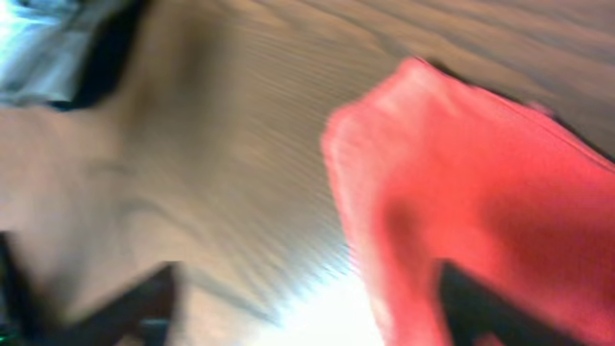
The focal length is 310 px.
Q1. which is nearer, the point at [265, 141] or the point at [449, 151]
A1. point at [449, 151]

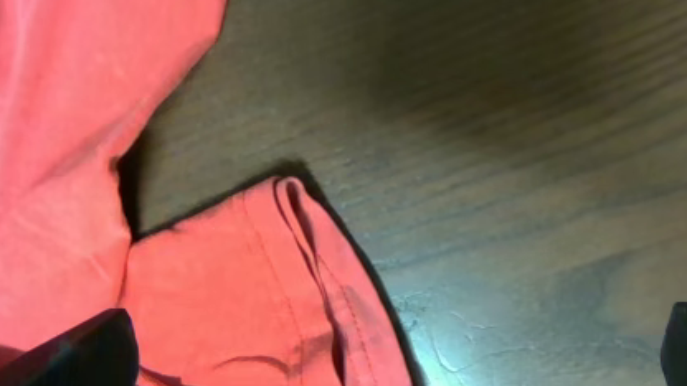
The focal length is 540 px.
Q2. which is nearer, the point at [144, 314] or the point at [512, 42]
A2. point at [512, 42]

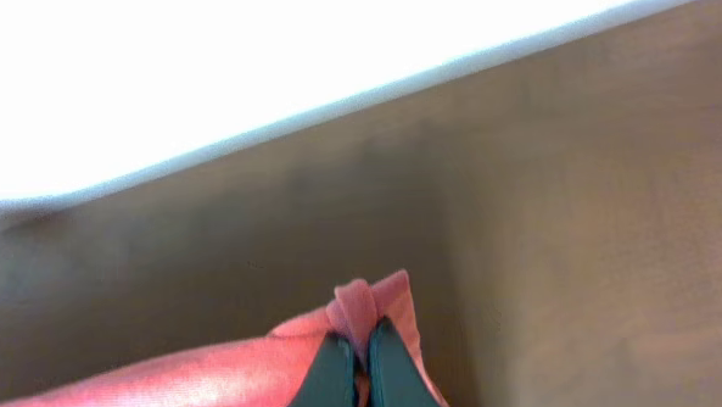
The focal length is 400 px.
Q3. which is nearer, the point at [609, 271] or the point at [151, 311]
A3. point at [609, 271]

